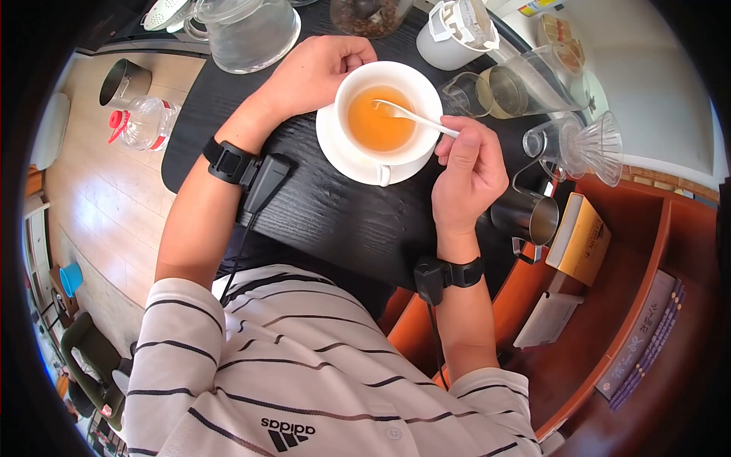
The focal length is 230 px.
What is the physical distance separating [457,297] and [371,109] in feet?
0.858

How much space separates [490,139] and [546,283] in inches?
22.34

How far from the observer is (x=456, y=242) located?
25.8cm

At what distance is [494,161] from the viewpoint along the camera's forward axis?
0.182m

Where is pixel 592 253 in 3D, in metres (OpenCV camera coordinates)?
(0.566, 0.045, 0.428)

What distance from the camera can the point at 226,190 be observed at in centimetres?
20.3

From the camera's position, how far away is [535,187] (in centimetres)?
33.7

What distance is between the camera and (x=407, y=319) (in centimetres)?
84.5

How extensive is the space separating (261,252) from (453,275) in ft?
1.073

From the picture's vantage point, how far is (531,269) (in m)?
0.504

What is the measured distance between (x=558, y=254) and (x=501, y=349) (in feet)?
0.964

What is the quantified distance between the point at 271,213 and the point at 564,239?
55.3 centimetres

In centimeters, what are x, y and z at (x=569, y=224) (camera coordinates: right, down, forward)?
(41.5, -2.7, 38.9)

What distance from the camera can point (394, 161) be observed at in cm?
20.3

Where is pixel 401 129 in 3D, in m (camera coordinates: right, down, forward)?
(0.024, -0.117, 0.237)

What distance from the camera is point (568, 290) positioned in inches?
20.16

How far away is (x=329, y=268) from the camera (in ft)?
1.396
